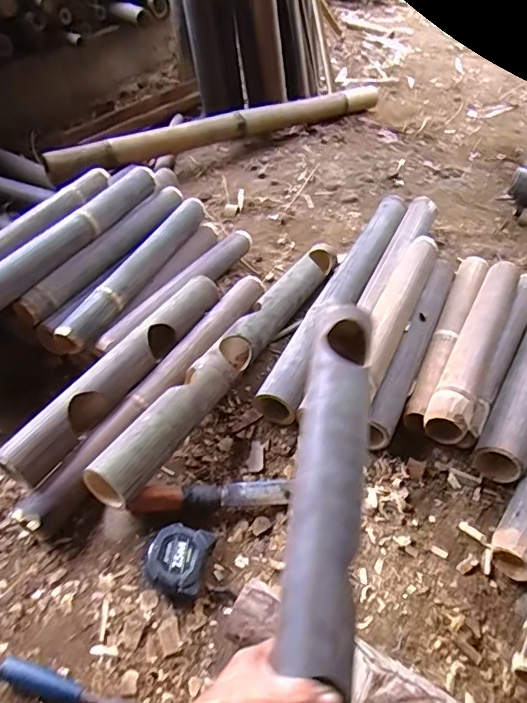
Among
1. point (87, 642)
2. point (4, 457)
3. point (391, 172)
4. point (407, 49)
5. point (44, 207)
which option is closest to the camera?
point (87, 642)

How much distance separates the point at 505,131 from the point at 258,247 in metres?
1.036

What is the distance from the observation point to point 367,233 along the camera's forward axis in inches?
43.52

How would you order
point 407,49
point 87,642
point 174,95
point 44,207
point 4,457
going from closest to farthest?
1. point 87,642
2. point 4,457
3. point 44,207
4. point 174,95
5. point 407,49

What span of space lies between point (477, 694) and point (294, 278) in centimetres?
71.6

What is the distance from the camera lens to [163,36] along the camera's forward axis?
6.021 feet

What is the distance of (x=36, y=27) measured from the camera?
1.444 m

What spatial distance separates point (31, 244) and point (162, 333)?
0.308m

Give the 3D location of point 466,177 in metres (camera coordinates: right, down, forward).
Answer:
(0.595, -0.508, 1.413)

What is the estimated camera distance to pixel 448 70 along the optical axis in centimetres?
202.0

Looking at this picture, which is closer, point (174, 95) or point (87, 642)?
point (87, 642)

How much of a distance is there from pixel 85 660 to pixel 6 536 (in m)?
0.217

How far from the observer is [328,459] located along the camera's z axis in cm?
48.8

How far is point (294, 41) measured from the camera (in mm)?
1601

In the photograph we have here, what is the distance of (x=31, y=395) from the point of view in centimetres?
87.3

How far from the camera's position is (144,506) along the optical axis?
67.1 centimetres

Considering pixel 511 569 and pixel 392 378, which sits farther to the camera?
pixel 392 378

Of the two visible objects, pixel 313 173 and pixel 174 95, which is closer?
pixel 313 173

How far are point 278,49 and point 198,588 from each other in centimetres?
155.9

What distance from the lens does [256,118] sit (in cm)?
147.7

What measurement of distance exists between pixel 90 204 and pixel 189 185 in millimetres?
421

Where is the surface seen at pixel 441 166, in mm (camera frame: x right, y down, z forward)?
(540, -559, 1463)

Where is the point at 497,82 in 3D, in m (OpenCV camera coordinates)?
(0.925, -1.062, 1.909)
